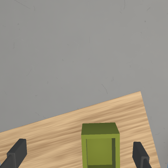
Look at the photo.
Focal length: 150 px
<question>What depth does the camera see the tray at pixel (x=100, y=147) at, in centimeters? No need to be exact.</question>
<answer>Looks like 30 cm.</answer>
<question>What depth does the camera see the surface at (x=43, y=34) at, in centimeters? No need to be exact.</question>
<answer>Looks like 28 cm.</answer>
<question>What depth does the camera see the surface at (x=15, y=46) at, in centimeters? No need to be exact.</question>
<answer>Looks like 28 cm.</answer>
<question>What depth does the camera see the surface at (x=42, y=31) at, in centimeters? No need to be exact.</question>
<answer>Looks like 28 cm.</answer>
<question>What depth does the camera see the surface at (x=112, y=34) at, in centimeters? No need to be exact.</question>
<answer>Looks like 27 cm.</answer>
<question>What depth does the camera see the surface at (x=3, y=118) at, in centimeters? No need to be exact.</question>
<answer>Looks like 31 cm.</answer>
